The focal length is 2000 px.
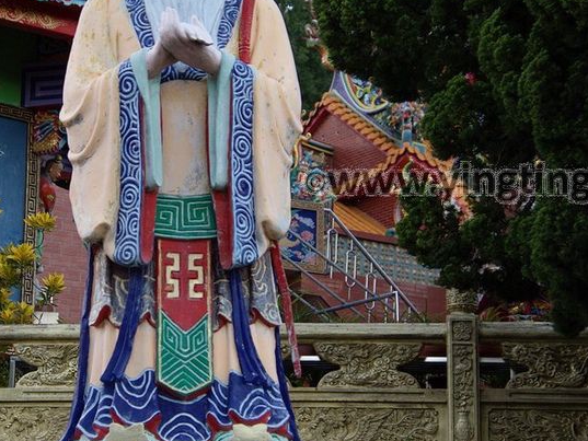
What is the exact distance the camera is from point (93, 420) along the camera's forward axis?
27.8 feet

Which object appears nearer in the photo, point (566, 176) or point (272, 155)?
point (272, 155)

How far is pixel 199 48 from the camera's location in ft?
28.6

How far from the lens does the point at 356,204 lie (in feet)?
77.8

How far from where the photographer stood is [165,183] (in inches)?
349

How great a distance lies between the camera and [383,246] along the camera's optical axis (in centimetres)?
2199

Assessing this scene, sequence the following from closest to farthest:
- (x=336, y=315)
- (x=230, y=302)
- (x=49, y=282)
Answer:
(x=230, y=302) < (x=49, y=282) < (x=336, y=315)

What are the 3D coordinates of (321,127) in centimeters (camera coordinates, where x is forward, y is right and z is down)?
(2435, 33, -113)

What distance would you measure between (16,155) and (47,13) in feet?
3.97

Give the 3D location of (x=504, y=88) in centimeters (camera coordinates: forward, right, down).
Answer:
(1096, 115, -72)

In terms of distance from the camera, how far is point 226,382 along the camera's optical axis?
340 inches

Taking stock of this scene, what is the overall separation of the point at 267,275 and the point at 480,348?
349 centimetres

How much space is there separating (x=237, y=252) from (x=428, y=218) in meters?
3.28

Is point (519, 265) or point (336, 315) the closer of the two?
point (519, 265)

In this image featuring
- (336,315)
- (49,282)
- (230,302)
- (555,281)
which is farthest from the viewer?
(336,315)

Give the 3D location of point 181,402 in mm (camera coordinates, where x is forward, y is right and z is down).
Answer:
(8565, -483, 779)

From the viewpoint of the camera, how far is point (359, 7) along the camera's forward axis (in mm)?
12202

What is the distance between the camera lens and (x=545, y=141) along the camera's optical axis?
1067 cm

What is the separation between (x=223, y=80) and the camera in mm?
8876

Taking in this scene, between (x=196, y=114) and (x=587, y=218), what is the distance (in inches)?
97.9

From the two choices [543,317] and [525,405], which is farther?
[543,317]

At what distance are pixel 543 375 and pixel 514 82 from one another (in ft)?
6.29

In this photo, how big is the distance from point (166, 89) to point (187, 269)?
0.85 metres
